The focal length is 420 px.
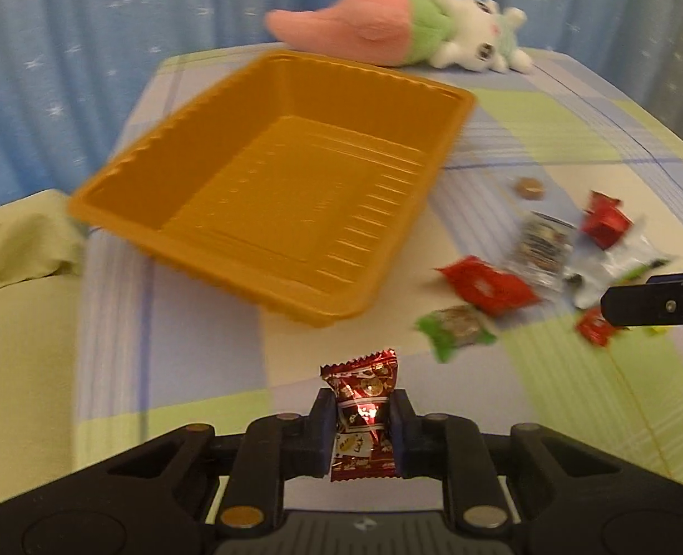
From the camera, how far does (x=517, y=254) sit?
10.68 inches

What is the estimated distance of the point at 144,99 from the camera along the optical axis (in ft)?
1.536

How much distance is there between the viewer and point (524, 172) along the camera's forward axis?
369mm

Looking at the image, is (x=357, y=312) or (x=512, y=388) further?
(x=512, y=388)

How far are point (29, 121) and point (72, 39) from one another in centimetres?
19.1

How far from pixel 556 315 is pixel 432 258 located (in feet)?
0.319

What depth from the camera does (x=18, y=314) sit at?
0.649 metres

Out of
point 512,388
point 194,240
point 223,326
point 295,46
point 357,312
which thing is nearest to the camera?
point 357,312

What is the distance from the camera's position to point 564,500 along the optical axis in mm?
56

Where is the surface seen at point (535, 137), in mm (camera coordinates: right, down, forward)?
(218, -163, 418)

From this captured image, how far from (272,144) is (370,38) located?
22.0cm

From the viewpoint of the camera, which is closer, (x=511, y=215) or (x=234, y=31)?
(x=511, y=215)

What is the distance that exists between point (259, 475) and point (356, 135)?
0.361m

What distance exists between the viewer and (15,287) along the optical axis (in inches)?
27.18

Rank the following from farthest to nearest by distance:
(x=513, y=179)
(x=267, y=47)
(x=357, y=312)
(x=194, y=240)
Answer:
1. (x=267, y=47)
2. (x=513, y=179)
3. (x=194, y=240)
4. (x=357, y=312)

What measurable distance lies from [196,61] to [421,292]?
0.539 meters

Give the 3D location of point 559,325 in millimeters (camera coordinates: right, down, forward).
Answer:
(147, 32, 253)

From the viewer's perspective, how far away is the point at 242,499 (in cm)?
6.4

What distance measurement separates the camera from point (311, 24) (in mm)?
491

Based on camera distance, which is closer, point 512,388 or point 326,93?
point 512,388

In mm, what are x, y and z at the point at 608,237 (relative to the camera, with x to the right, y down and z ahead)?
(215, -35, 285)

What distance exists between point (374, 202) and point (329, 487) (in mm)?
214

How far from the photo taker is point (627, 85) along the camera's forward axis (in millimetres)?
811
